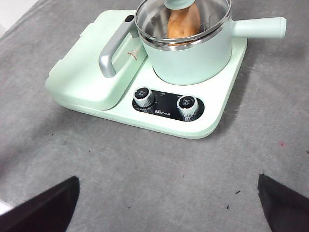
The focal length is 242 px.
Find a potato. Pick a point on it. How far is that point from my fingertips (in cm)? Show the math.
Where the fingertips would meet: at (170, 183), depth ≈ 12.3 cm
Potato: at (181, 22), depth ≈ 39.3 cm
Ahead = object depth - fingertip depth = 39.3 - 12.3 = 27.0 cm
Right of the fingertips ≈ 2.0 cm
Down from the fingertips ≈ -19.5 cm
Straight-line distance = √(ahead² + right² + down²) = √(27.0² + 2.0² + (-19.5)²) = 33.4 cm
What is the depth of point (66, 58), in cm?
51.2
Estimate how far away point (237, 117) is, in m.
0.437
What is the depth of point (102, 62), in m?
0.424
